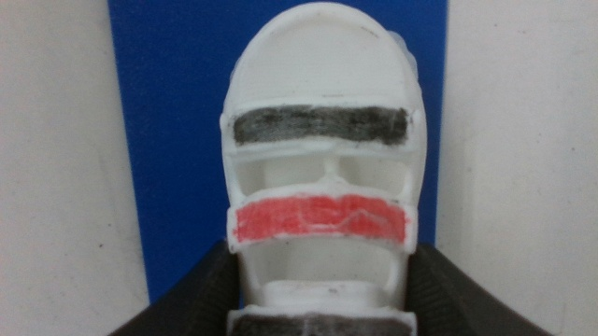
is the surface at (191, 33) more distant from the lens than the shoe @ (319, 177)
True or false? True.
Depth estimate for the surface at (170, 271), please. 13.5 centimetres.
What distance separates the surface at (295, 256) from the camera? 9.6 centimetres.
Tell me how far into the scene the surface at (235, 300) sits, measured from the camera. 11.3 centimetres.
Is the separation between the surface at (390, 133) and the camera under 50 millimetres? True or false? False.
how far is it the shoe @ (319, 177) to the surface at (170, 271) 6.5 centimetres.
